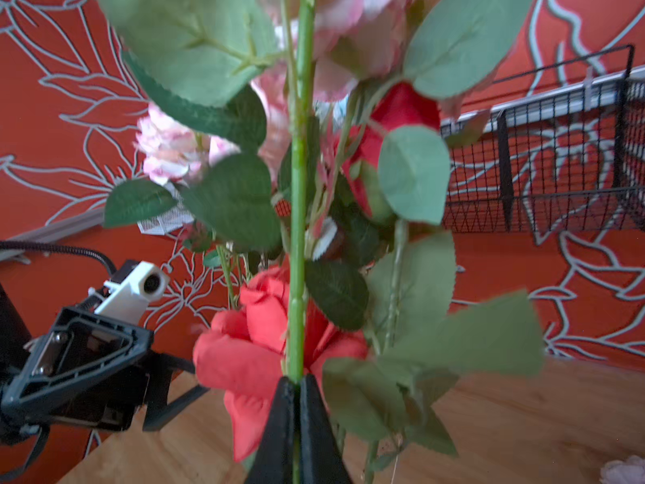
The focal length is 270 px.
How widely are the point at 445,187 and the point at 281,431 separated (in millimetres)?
93

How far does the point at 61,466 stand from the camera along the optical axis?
53.5cm

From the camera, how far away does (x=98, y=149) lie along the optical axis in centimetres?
57.9

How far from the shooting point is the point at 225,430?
51.4cm

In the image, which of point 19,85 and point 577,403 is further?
point 19,85

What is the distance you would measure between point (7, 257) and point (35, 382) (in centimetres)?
50.6

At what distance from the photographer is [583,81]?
0.352 m

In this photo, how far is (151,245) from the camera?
0.677 metres

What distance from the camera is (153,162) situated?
177 millimetres

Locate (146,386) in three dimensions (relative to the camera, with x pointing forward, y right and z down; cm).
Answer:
(26.4, -18.1, 13.8)

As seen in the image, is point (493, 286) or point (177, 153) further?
point (493, 286)

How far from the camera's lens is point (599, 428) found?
0.400 meters

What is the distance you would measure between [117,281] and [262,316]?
0.726 feet

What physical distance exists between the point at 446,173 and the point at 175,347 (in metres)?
0.828

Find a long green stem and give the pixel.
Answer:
(298, 210)

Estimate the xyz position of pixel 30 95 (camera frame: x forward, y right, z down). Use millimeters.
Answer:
(483, -591, -277)

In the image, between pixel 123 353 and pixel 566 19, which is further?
pixel 566 19

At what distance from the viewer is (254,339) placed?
143 mm
